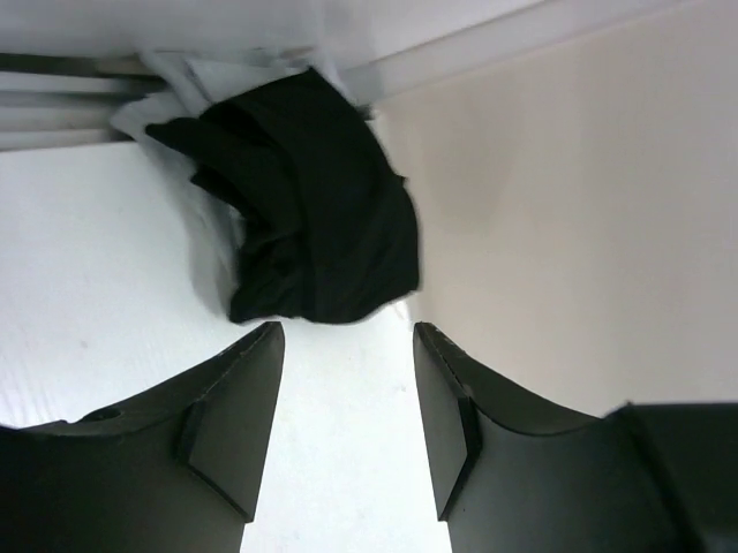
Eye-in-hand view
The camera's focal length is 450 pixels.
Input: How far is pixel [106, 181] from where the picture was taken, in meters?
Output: It's roughly 0.260 meters from the lens.
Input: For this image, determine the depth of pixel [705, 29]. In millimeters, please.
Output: Pixel [705, 29] sits about 358 millimeters away.
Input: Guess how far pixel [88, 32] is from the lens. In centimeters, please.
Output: Approximately 26.0 centimeters.
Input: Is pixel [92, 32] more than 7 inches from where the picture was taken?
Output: yep
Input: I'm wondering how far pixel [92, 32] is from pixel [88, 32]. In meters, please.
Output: Around 0.003 meters.
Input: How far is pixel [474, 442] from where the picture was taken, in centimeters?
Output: Looks like 7.3 centimeters.
